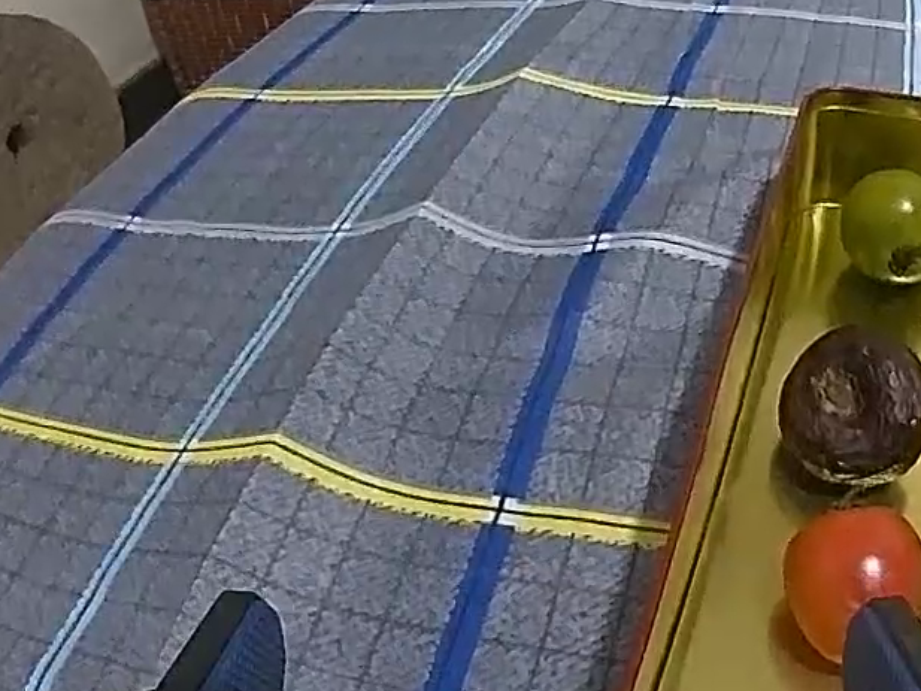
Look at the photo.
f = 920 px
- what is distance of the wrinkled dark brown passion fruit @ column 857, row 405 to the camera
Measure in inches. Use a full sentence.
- The wrinkled dark brown passion fruit @ column 857, row 405 lies at roughly 8.5in from the camera.
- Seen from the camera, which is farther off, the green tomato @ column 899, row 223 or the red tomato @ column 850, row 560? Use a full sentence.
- Of the green tomato @ column 899, row 223 and the red tomato @ column 850, row 560, the more remote from the camera is the green tomato.
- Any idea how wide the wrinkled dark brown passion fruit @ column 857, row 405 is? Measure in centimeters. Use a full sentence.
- The span of the wrinkled dark brown passion fruit @ column 857, row 405 from edge to edge is 4.1cm.
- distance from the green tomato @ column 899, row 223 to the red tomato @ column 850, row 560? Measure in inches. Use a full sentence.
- The distance separating the green tomato @ column 899, row 223 and the red tomato @ column 850, row 560 is roughly 4.8in.
